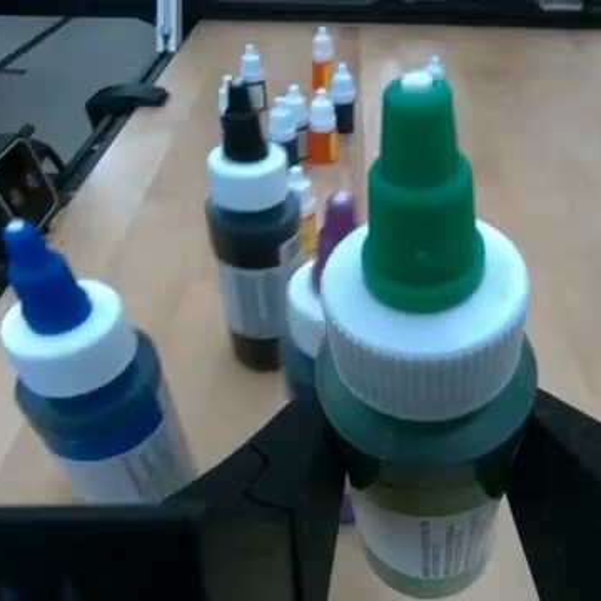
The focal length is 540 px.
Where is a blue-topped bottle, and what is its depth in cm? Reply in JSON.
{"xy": [82, 369], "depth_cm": 12.4}
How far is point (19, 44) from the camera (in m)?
3.069
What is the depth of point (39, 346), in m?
0.120
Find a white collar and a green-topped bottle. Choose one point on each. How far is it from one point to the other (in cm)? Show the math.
White collar: pixel (424, 361), depth ≈ 6.7 cm
Green-topped bottle: pixel (423, 284), depth ≈ 6.9 cm
Difference across the image ≈ 1.0 cm
Depth difference = 6.9 − 6.7 = 0.2 cm
Total distance = √(difference across the image² + depth difference²) = √(1.0² + 0.2²) = 1.0 cm
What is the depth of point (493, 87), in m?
0.496
